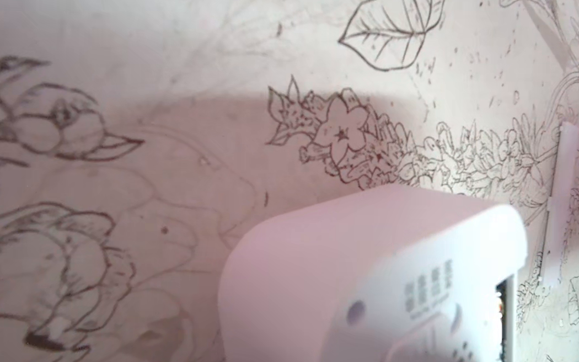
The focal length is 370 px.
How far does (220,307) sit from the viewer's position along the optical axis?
97mm

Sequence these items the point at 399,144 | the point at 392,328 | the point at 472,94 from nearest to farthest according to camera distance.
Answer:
1. the point at 392,328
2. the point at 399,144
3. the point at 472,94

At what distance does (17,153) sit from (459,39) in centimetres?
14.4

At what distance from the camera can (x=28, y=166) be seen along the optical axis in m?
0.08

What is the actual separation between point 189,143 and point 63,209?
28 millimetres

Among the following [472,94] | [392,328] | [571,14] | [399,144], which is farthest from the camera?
[571,14]

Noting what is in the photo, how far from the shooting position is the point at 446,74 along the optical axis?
5.58 inches

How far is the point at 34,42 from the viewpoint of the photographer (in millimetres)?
80

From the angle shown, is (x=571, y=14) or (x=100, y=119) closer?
(x=100, y=119)

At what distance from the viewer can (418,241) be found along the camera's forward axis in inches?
2.79

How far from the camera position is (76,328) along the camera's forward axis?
0.09 metres

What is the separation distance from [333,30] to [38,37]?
0.07m

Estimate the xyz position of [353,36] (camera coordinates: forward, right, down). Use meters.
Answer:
(0.117, 0.021, -0.043)

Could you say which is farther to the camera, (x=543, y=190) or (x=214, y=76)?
(x=543, y=190)

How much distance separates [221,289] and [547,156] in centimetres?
19.8

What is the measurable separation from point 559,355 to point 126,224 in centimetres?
29.0

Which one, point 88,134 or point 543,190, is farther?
point 543,190

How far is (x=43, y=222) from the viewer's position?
0.271 ft

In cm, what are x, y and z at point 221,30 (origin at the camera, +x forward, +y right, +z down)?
(9.7, -1.6, -3.4)

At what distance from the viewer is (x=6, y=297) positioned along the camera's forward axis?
0.08 metres

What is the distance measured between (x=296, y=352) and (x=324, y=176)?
0.196ft

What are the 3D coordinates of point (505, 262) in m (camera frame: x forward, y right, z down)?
(0.090, 0.058, 0.020)

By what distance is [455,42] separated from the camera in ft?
0.47
